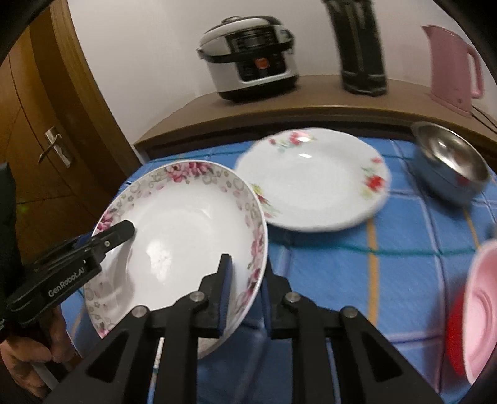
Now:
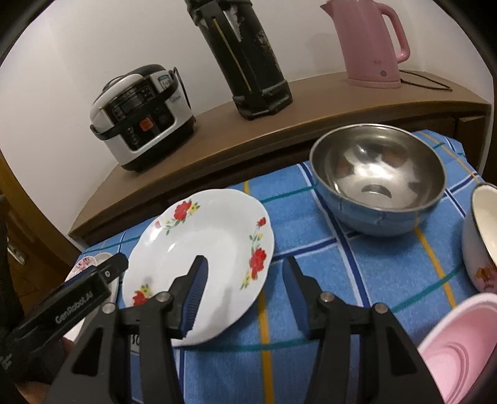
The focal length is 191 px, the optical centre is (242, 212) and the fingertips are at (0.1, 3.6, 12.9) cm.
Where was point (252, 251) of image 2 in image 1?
[366, 177]
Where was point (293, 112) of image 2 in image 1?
[388, 100]
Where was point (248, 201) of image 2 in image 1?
[363, 144]
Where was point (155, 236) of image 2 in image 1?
[269, 150]
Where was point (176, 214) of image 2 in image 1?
[292, 138]
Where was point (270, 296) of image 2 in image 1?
[377, 215]
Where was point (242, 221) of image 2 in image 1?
[355, 157]
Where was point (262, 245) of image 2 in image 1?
[377, 174]
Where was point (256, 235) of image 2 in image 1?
[371, 168]
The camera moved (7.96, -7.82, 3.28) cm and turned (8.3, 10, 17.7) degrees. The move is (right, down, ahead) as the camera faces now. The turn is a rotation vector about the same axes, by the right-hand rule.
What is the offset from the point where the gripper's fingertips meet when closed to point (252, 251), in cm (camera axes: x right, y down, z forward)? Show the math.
Match in image 1: (366, 177)
Lens distortion: too large to triangulate
Depth by eye ≈ 16.1 cm
Right of the camera = (x − centre x) × depth ÷ focal length = (252 − 242) × 16.1 ÷ 191 = 0.8 cm
Down from the camera = (y − centre y) × depth ÷ focal length = (251 − 212) × 16.1 ÷ 191 = 3.3 cm
From the fingertips = (right, down, depth) − fingertips = (0.8, 3.3, 16.1) − (0.1, 3.6, 12.9) = (0.7, -0.3, 3.2) cm
Between the fingers? no
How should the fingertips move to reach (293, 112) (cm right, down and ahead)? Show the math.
Match in image 1: (388, 100)
Lens distortion: too large to triangulate
Depth by eye ≈ 27.8 cm
Right of the camera ≈ 8.4 cm
Down from the camera ≈ -16.7 cm
From the fingertips = (right, down, depth) − fingertips = (8.4, -16.7, 27.8) − (0.1, 3.6, 12.9) = (8.3, -20.3, 14.9) cm
Between the fingers? no
